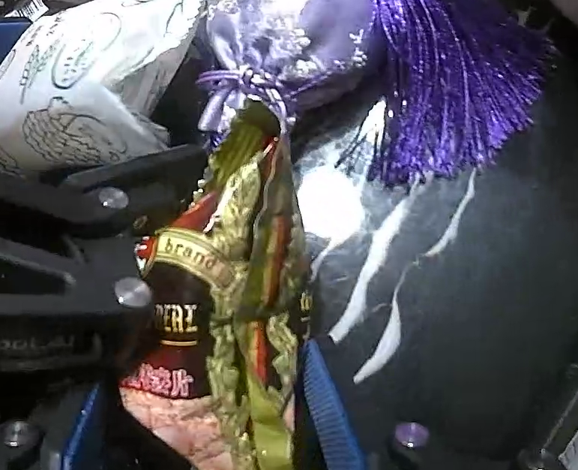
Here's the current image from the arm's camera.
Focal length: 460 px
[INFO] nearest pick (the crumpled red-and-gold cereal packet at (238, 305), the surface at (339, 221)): the crumpled red-and-gold cereal packet at (238, 305)
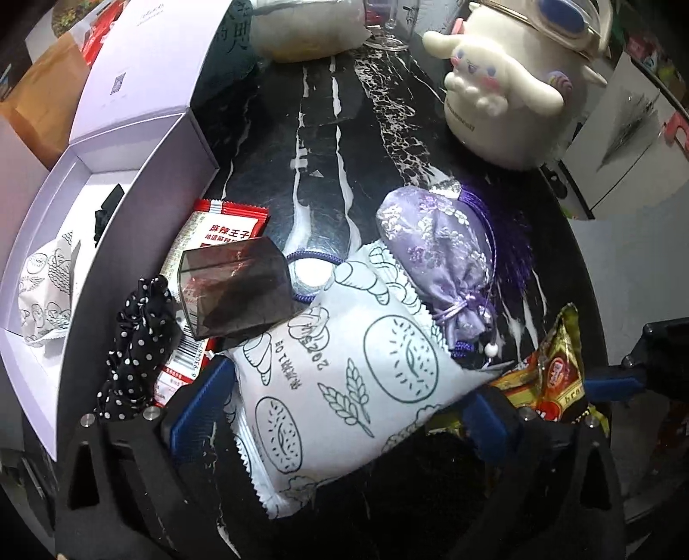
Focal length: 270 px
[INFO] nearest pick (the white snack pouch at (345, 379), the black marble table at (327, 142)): the white snack pouch
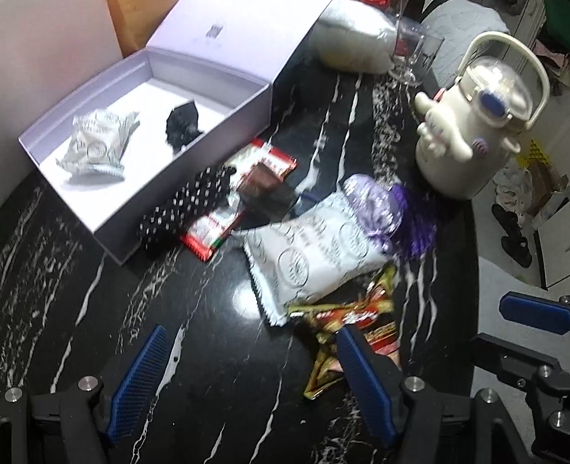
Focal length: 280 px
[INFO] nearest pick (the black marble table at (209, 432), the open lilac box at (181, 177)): the black marble table
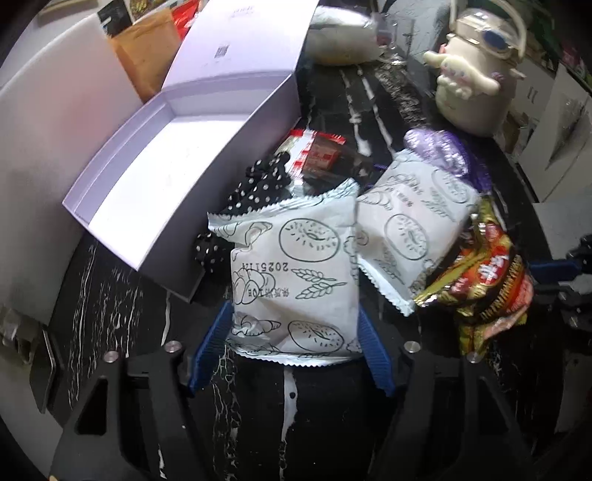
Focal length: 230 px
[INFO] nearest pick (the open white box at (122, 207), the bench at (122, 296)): the bench
